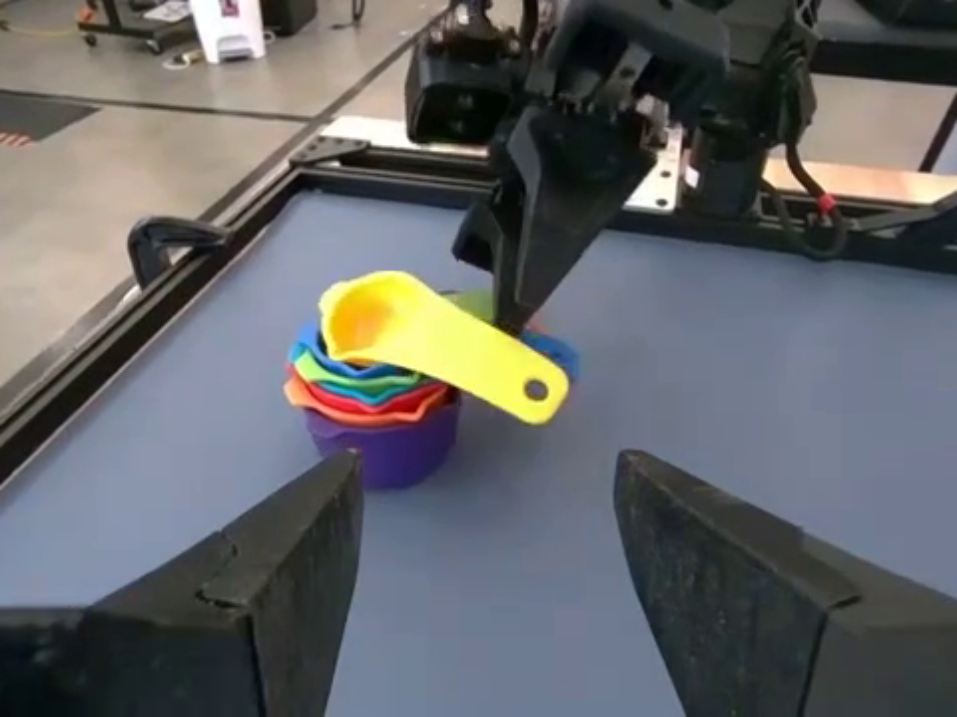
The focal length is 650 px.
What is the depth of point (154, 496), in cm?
34.1
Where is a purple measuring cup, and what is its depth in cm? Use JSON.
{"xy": [401, 449], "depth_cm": 31.4}
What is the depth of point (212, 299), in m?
0.474
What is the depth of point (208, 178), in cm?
257.4
